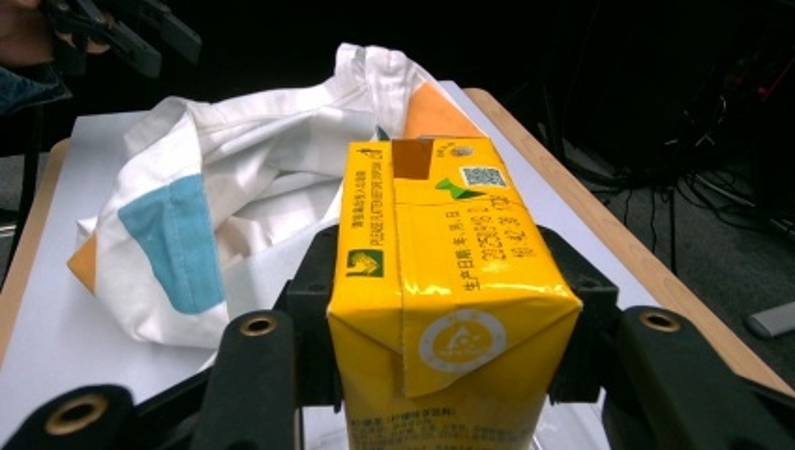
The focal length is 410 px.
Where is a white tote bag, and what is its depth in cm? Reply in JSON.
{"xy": [220, 207], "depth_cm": 34.7}
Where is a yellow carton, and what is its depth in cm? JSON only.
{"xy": [454, 308], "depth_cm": 6.5}
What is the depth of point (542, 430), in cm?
27.7
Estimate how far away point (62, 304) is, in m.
0.318
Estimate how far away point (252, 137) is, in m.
0.366
